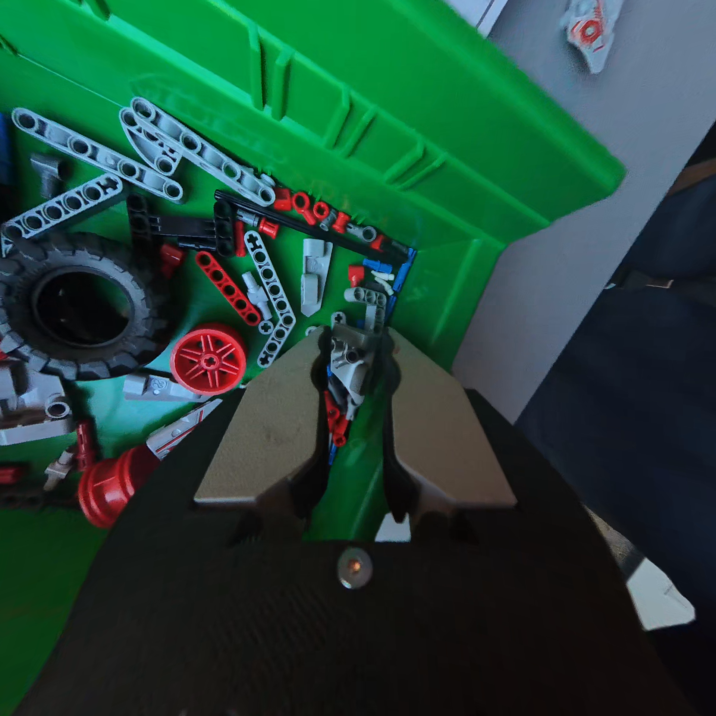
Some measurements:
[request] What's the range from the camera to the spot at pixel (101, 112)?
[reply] 4.7 in.
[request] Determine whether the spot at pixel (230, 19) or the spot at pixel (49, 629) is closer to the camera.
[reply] The spot at pixel (230, 19).
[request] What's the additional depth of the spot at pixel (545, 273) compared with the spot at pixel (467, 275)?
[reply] 2.9 in.
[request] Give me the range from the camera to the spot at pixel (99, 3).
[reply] 2.9 in.
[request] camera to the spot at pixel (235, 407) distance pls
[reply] 3.4 in.
